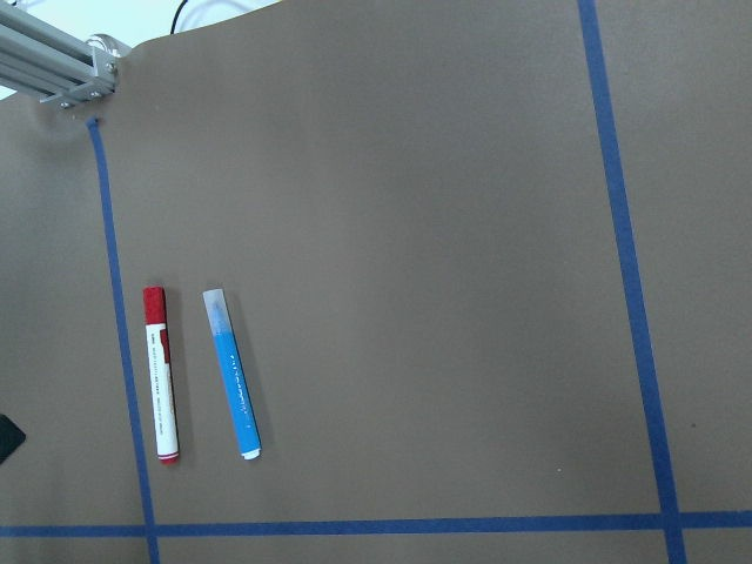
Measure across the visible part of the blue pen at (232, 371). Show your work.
True size: about 13.2 cm
Endpoints: (213, 290), (252, 457)
Apparent size = sqrt((252 - 213)^2 + (457 - 290)^2) = 171 px
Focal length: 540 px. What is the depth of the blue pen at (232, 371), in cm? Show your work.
Depth = focal length * true size / apparent size = 540 * 13.2 / 171 = 41.7 cm
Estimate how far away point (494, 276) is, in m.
0.367
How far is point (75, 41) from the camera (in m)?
0.424
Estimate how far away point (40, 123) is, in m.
0.492
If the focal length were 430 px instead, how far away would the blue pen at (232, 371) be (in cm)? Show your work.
Depth = focal length * true size / apparent size = 430 * 13.2 / 171 = 33.2 cm
